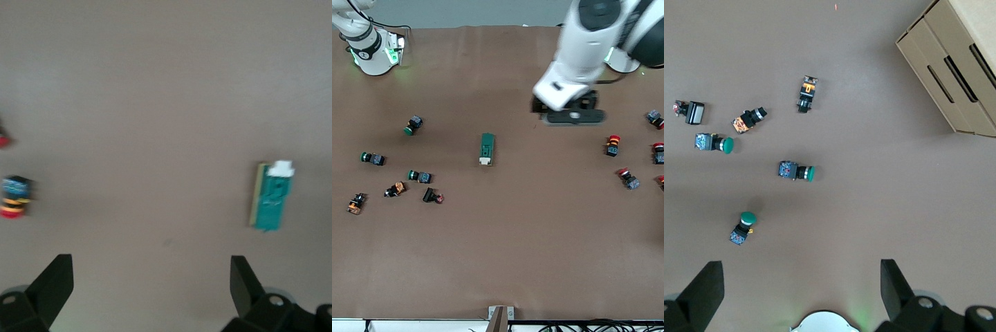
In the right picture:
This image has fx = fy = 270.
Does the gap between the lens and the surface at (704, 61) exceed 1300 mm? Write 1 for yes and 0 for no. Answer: 0
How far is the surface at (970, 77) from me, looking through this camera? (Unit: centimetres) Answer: The depth is 41.1 cm.
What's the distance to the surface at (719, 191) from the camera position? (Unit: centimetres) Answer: Looks like 64.2 cm.
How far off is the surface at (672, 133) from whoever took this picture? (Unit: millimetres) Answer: Roughly 613 mm from the viewpoint.
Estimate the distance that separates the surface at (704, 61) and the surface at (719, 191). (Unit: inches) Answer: Roughly 11.8 in.
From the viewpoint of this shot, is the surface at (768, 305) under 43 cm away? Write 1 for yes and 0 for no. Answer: 0
